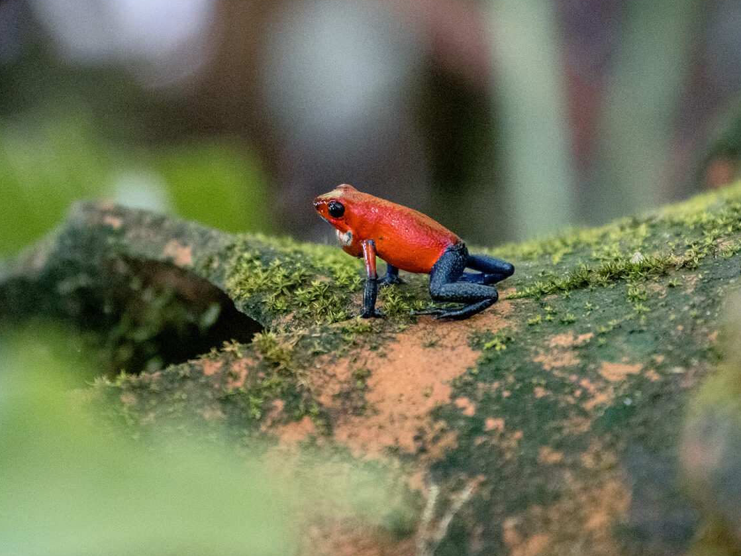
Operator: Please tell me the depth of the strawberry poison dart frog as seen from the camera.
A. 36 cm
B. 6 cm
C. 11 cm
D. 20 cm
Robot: C
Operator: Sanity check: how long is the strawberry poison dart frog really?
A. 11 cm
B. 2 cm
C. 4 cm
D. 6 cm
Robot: B
